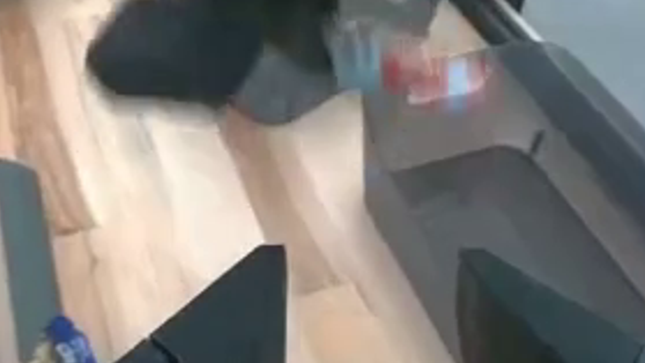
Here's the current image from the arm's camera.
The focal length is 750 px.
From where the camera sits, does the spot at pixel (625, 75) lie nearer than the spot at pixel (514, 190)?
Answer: No
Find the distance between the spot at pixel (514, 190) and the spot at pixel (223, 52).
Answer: 27.4 centimetres
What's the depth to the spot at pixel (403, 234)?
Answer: 42.1 centimetres
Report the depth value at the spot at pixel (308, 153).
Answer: 49.7 centimetres
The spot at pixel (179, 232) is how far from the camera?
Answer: 44.6 centimetres
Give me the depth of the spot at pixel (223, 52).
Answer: 26.6 centimetres
